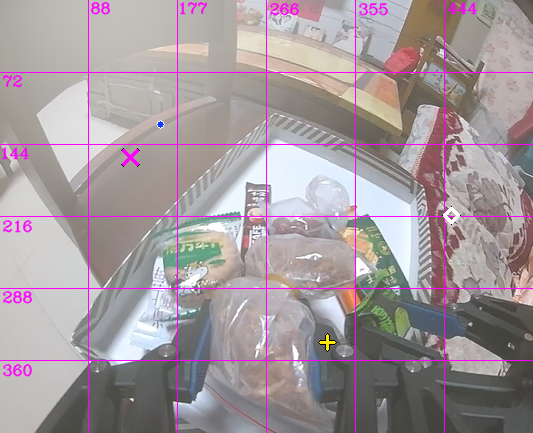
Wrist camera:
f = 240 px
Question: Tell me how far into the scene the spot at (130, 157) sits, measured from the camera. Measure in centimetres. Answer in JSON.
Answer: {"value_cm": 25.5}

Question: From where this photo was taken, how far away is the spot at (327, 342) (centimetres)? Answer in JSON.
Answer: {"value_cm": 7.9}

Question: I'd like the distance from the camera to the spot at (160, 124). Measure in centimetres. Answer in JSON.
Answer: {"value_cm": 30.7}

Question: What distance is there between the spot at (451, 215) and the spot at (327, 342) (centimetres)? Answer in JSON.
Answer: {"value_cm": 40.2}

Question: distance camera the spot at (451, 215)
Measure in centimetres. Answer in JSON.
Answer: {"value_cm": 32.9}

